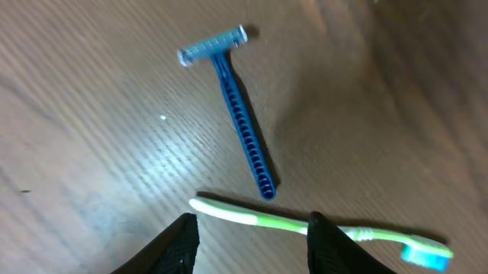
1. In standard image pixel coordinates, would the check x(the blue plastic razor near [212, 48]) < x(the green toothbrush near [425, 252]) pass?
yes
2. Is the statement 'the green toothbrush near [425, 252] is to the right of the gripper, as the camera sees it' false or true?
true
